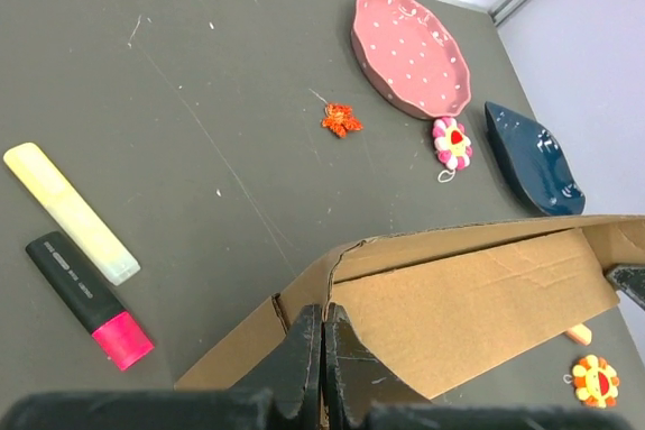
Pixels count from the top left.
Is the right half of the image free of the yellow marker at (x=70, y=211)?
yes
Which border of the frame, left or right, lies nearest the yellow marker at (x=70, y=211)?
left
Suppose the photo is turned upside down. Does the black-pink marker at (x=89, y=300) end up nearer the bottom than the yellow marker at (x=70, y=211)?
no
